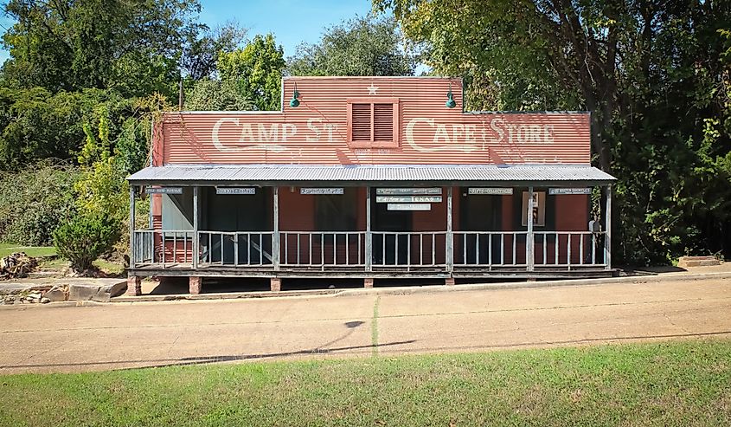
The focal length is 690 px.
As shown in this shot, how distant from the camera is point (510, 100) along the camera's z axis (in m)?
26.2

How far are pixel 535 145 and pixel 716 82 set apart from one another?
283 inches

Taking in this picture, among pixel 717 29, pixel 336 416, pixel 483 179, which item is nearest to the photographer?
pixel 336 416

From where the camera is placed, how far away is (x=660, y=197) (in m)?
21.0

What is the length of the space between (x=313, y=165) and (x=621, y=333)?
389 inches

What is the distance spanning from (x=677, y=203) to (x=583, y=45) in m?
6.17

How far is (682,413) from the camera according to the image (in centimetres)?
644

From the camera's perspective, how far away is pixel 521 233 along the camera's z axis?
53.5ft

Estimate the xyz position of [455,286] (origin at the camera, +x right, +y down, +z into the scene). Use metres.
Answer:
(2.07, 1.68, 15.93)

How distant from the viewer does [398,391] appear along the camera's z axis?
720cm

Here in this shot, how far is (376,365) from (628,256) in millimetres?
14253

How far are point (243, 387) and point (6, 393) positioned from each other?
8.73 ft

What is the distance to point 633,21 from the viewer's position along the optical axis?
20.4 meters

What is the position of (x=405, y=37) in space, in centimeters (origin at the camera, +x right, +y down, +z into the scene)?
(152, -671, 2642)

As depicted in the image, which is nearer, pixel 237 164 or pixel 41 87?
pixel 237 164

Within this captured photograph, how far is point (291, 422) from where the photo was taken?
6.41 metres

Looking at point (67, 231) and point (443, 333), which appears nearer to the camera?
point (443, 333)

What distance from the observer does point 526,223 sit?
59.0 feet

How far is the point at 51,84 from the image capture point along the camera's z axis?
4538cm

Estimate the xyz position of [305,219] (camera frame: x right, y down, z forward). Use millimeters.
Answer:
(-1572, 160, 18203)

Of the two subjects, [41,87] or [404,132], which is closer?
[404,132]

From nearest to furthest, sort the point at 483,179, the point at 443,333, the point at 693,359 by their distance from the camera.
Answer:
the point at 693,359 → the point at 443,333 → the point at 483,179

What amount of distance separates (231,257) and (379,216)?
3.97 meters
